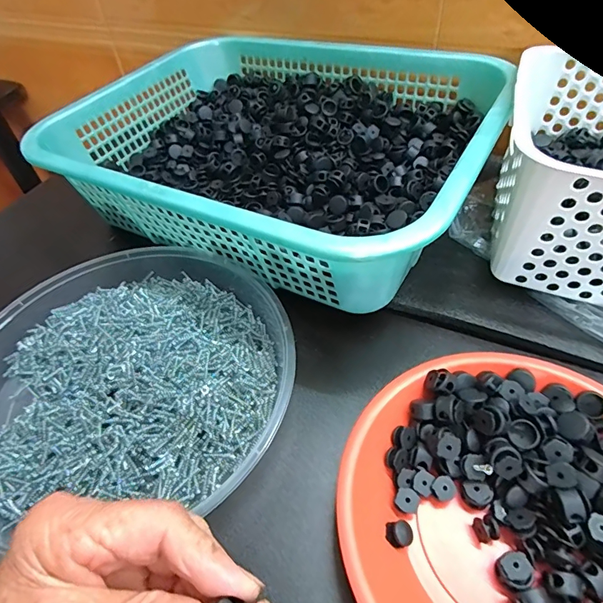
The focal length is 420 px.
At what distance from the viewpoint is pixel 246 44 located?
0.506m

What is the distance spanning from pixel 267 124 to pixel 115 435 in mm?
349

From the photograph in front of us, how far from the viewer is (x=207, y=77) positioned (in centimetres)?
52.2

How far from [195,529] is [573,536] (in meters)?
0.196

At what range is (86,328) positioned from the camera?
32.5 cm

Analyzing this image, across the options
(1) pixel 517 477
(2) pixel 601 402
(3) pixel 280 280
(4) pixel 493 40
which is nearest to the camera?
(1) pixel 517 477

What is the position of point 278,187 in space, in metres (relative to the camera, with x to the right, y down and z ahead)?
(-0.022, -0.111, 0.409)

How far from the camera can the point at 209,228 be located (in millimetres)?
327

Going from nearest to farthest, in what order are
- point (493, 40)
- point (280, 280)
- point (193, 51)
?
point (280, 280), point (493, 40), point (193, 51)

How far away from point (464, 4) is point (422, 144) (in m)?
0.141

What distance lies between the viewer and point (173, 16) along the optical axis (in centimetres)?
55.7

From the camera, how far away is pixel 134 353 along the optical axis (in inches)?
11.69

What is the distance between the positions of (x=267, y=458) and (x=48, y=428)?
0.149m

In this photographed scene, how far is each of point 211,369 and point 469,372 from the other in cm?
17.8

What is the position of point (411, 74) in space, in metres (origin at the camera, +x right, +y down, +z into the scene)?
(0.111, -0.228, 0.423)

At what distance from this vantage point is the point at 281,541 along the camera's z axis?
0.809 ft

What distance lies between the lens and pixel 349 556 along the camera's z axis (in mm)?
214

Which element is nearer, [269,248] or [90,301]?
[269,248]

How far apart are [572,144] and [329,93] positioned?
0.239 metres

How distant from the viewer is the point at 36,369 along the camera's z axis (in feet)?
1.051

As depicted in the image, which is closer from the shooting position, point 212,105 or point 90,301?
point 90,301

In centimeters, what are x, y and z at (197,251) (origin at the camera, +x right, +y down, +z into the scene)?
(-9.1, -4.4, 37.1)

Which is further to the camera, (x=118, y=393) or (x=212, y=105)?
(x=212, y=105)
